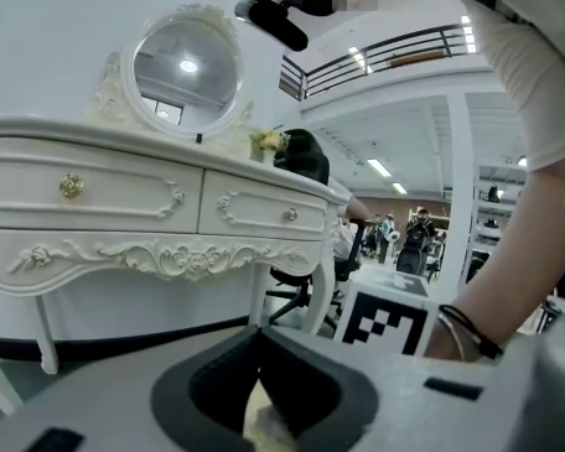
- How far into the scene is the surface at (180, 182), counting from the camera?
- 283 millimeters
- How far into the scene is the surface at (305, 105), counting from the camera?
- 3292 millimeters
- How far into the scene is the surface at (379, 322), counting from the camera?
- 114 millimeters
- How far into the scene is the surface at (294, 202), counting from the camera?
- 451 millimeters
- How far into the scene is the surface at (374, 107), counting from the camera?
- 2408 millimeters
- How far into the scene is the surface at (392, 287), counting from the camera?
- 123 millimeters
